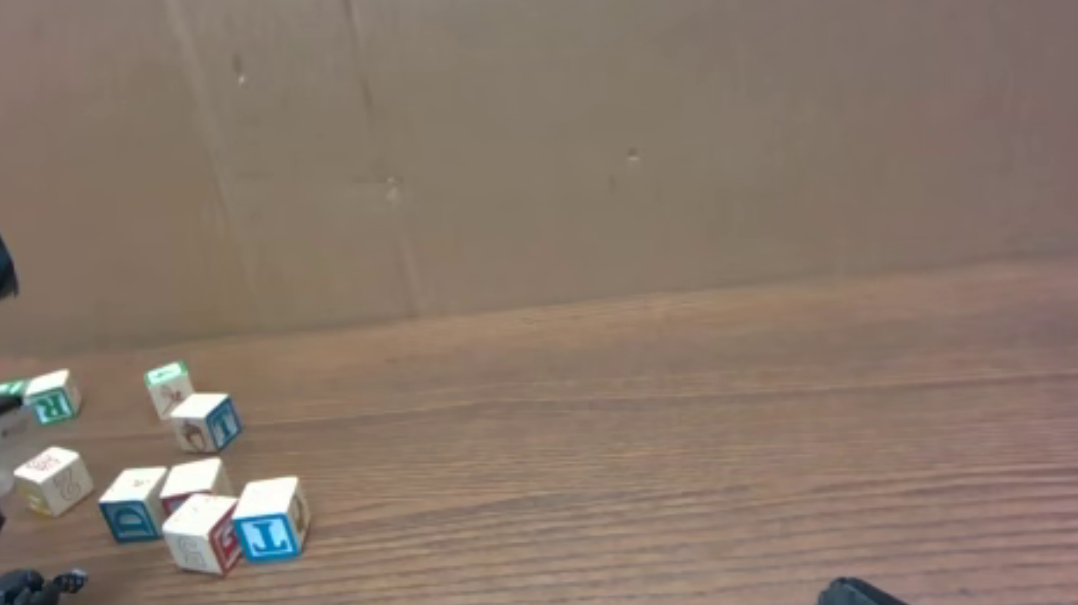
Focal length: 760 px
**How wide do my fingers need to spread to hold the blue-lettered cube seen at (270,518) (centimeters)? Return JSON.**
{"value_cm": 3.7}

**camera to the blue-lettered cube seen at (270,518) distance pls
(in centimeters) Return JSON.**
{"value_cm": 38.5}

